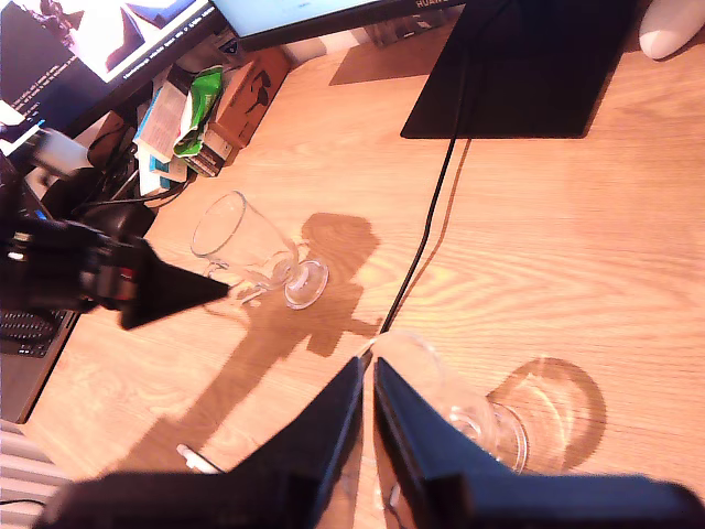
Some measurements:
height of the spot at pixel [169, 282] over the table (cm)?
13.9 centimeters.
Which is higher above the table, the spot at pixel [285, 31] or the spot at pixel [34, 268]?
The spot at pixel [34, 268].
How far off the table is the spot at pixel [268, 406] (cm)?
0.0 centimeters.
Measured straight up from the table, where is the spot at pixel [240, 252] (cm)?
9.3 centimeters.
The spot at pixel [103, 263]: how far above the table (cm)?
18.6 centimeters.
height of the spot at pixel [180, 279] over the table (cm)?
13.3 centimeters.
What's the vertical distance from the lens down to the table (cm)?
31.3 centimeters.
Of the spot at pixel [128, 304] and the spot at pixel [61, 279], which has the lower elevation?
The spot at pixel [128, 304].
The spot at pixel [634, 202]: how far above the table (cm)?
0.0 centimeters.
